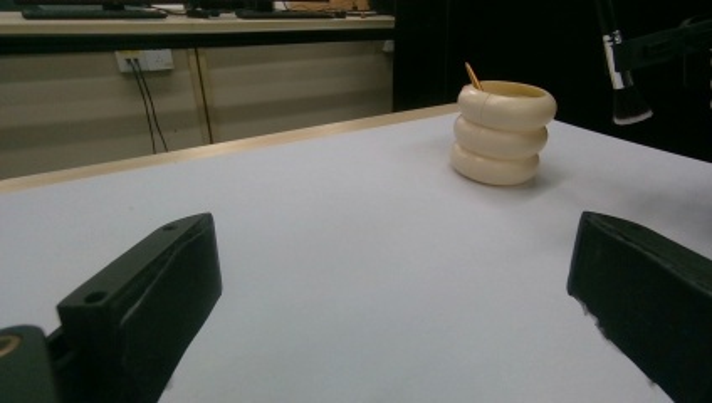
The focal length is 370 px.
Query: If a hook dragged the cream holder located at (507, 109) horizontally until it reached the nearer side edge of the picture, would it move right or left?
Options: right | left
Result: right
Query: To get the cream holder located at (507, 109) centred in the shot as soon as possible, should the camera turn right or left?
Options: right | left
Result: right
